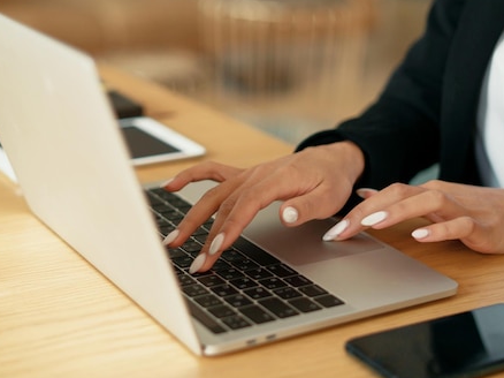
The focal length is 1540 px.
Of the two, the tablet at x=135, y=135 and the laptop lid back, which one is farther back?

The tablet

